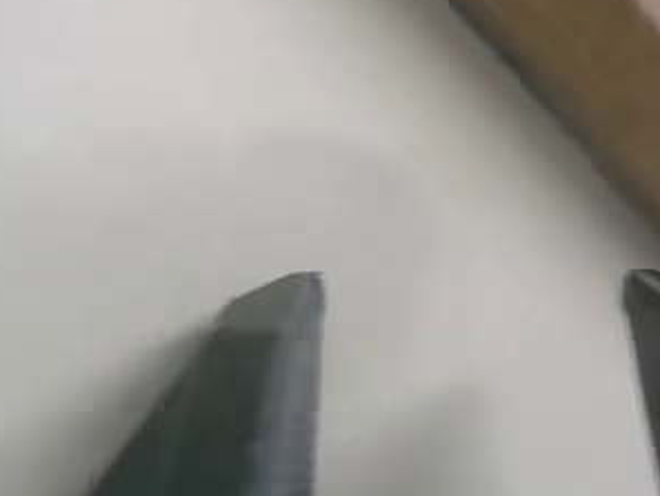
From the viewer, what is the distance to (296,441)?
77 mm

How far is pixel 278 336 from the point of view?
0.260 ft

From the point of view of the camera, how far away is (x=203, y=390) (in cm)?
7.3

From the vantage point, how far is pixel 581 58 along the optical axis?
0.132m

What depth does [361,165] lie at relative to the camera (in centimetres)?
11.7

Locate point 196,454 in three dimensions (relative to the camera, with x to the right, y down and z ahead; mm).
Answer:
(-10, 16, 67)

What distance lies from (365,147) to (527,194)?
0.106 feet

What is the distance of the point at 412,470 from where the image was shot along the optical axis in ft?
0.338

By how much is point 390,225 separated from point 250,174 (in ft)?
0.071

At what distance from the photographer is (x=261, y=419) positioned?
69 millimetres

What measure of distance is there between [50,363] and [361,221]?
0.044m

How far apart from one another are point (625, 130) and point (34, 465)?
0.103 m

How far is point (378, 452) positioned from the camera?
10.1cm

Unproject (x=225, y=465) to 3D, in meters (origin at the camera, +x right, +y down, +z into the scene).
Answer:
(-0.008, 0.016, 0.065)

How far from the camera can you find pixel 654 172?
0.145 metres

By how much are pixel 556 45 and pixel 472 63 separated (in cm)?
1.3

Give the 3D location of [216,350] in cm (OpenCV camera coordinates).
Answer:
(-1.0, 0.9, 7.8)
